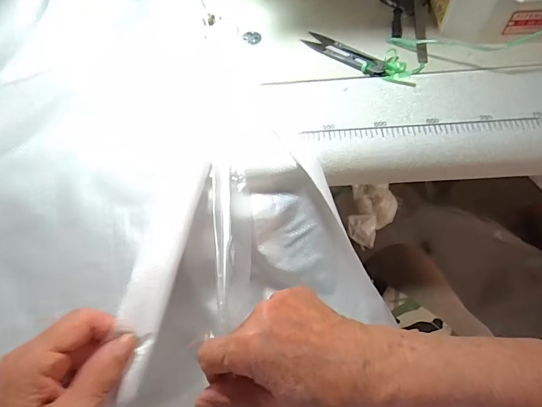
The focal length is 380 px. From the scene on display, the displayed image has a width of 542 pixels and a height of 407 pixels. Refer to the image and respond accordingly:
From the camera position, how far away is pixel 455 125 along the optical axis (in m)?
0.362

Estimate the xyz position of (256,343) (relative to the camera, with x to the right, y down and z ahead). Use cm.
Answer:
(-0.8, 7.8, 21.4)

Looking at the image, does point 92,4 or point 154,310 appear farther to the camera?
point 92,4

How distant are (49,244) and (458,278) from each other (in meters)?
0.762

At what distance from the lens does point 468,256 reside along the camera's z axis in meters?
0.791

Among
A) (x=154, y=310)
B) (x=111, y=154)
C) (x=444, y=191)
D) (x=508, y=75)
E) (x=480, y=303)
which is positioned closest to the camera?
(x=154, y=310)

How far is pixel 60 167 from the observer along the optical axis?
1.112 feet

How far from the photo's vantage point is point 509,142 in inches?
13.66

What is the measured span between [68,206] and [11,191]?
48mm

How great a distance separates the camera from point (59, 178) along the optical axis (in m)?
0.336

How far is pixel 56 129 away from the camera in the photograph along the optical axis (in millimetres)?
354

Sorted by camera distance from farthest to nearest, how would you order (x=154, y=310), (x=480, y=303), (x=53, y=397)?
(x=480, y=303) → (x=154, y=310) → (x=53, y=397)

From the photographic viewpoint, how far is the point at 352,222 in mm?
522

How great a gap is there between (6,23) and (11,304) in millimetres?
277

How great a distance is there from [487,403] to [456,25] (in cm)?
35.8

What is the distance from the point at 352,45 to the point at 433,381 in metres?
0.335

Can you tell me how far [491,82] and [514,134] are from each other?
0.066 m

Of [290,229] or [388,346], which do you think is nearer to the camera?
[388,346]

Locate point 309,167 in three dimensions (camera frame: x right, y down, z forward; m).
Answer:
(0.036, -0.033, 0.353)

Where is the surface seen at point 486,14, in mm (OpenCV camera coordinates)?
(212, -186, 376)

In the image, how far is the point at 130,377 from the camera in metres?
0.241

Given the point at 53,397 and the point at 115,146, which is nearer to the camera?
the point at 53,397

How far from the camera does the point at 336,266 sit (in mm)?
385
